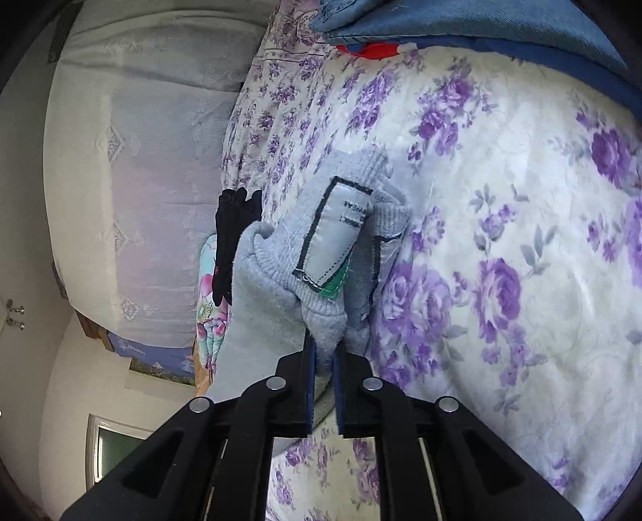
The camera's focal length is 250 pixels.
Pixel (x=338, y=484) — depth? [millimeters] 118 mm
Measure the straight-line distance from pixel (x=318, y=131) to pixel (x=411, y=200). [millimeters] 237 mm
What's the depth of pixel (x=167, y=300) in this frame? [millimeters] 1142 mm
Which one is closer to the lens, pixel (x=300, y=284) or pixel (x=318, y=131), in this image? pixel (x=300, y=284)
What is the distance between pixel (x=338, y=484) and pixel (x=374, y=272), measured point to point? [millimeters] 142 mm
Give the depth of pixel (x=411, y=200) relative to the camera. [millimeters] 107 mm
